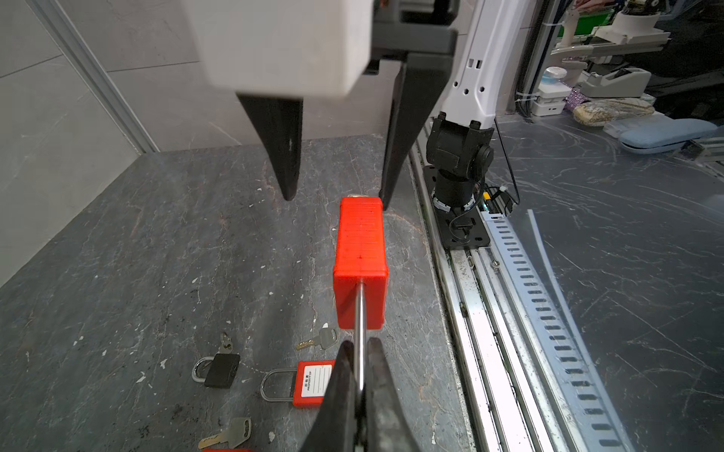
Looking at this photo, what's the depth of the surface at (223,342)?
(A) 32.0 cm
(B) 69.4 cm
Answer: A
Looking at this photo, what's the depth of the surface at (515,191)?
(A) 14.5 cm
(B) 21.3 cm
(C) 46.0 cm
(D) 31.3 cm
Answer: C
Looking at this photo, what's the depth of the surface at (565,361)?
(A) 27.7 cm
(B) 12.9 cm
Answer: A
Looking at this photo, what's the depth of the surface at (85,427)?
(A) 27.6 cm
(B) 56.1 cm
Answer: A
